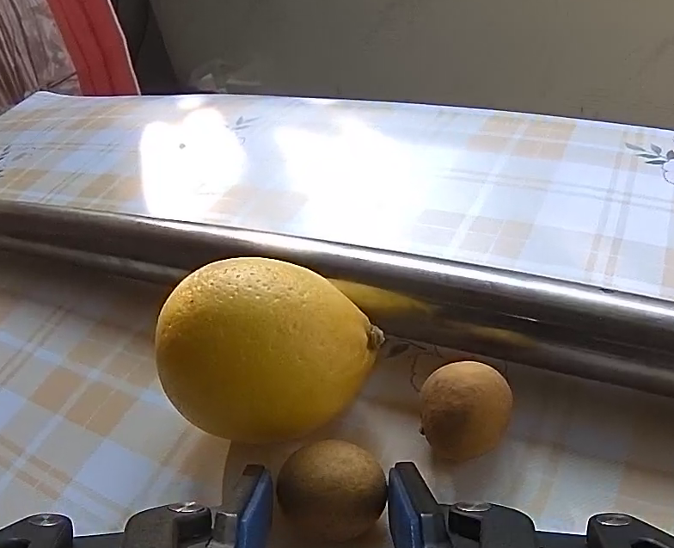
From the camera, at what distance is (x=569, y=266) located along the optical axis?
0.770ft

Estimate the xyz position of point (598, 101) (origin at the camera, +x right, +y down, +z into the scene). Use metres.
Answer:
(0.545, -0.367, 1.238)

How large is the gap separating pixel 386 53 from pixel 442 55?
5.31 inches

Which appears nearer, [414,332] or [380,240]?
[414,332]

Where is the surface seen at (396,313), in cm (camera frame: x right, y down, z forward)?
(1.9, 1.2, 20.4)

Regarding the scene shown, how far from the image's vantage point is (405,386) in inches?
8.06

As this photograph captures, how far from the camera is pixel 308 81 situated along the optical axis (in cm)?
156.2

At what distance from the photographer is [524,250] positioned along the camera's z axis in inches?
9.73

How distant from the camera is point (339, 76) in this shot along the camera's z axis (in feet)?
4.96

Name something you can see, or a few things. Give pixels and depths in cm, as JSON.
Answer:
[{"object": "long metal pole", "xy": [444, 295], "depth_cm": 19.6}, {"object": "lemon", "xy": [263, 351], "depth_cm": 16.5}, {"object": "small brown fruit", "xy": [332, 489], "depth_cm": 13.3}]

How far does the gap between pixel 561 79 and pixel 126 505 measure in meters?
1.29

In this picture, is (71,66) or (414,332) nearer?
(414,332)

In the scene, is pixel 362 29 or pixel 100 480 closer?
pixel 100 480

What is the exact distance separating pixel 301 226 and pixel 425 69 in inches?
47.63

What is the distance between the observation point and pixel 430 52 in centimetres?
136.2

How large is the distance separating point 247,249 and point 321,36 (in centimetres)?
135.3

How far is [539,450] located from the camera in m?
0.17

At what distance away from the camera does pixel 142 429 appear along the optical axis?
211 millimetres
